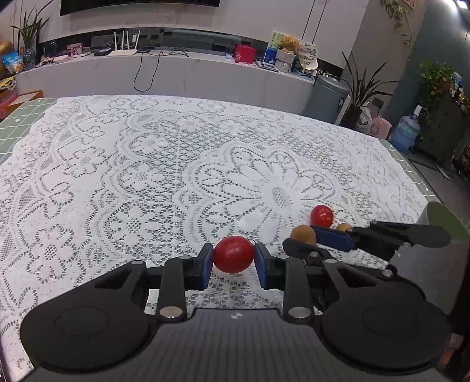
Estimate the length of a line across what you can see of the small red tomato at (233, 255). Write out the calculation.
Actual size ≈ 2.6 cm
Opposite edges: (233, 236), (233, 273)
Apparent size = 273 − 236 = 37 px
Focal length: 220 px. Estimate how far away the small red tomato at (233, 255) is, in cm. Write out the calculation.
Distance from the camera = focal length × actual size / apparent size = 220 × 2.6 / 37 = 15.5 cm
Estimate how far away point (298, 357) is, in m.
0.04
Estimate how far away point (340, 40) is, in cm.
136.1
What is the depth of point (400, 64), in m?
1.47
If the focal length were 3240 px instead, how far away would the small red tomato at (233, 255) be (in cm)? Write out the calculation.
Distance from the camera = focal length × actual size / apparent size = 3240 × 2.6 / 37 = 227.7 cm
